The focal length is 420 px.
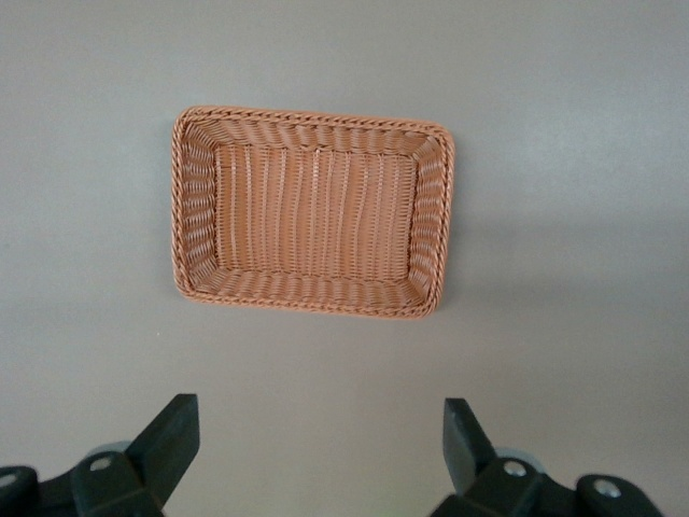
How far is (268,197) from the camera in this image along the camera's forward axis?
573 mm

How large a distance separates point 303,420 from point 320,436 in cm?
3.7

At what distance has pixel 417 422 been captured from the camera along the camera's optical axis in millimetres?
624

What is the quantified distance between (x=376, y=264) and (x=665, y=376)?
1.497 feet

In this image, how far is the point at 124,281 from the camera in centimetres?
59.8

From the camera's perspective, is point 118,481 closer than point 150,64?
Yes

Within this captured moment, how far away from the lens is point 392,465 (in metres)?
0.636

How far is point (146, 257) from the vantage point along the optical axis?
0.591 m

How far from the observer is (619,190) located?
564 millimetres

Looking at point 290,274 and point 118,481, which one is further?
point 290,274

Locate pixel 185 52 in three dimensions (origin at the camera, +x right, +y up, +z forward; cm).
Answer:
(-21.4, 27.8, 54.6)

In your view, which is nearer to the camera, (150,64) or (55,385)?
(150,64)

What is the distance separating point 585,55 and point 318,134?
1.187ft

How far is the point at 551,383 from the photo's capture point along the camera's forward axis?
610mm

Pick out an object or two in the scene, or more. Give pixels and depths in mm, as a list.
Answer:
- brown wicker basket [312,117]: 502 mm

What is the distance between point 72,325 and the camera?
61.0 cm

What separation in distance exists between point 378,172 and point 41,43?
1.562 ft

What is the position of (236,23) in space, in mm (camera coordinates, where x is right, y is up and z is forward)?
(-145, 312, 538)
